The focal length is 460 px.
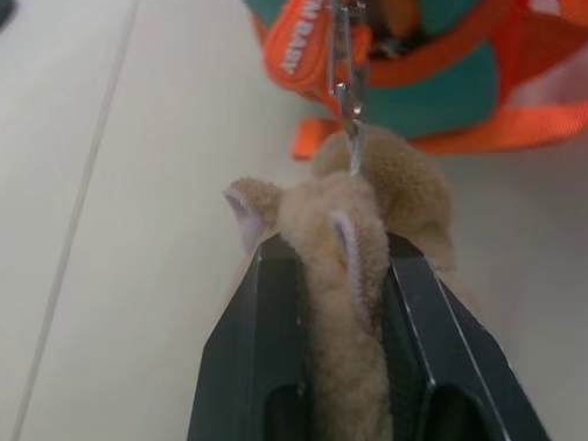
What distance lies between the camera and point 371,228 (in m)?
0.076

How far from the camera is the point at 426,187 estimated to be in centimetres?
10.4

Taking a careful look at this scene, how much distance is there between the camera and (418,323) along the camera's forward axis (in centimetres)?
6.2

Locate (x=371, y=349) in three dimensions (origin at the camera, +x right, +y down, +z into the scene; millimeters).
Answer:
(11, 19, 68)

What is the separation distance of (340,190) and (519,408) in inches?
1.80

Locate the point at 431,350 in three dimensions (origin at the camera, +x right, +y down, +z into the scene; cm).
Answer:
(1.7, 1.7, 6.0)

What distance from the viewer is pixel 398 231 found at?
4.07 inches

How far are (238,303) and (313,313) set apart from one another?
0.039 ft

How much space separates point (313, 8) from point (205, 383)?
79 mm

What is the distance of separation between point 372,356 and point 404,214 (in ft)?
0.144

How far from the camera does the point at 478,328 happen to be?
0.209 feet

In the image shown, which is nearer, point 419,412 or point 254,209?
point 419,412

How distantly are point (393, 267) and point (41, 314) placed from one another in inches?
10.07

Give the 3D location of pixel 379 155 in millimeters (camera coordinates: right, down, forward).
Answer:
(19, -14, 102)

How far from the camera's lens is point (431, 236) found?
10.6cm

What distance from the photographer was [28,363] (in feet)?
0.819

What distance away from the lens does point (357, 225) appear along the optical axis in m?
0.075

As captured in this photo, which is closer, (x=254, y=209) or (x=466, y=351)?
(x=466, y=351)

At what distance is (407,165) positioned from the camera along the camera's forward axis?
0.337ft

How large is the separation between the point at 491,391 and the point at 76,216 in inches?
11.32
